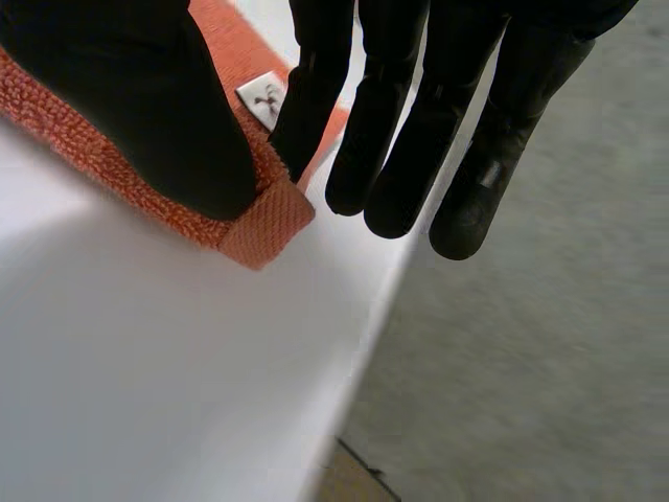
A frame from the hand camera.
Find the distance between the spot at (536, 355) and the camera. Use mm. 708
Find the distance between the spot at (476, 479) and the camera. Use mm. 890
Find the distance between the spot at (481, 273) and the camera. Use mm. 679
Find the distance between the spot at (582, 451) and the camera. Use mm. 762
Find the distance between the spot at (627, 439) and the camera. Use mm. 719
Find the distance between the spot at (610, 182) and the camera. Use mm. 556
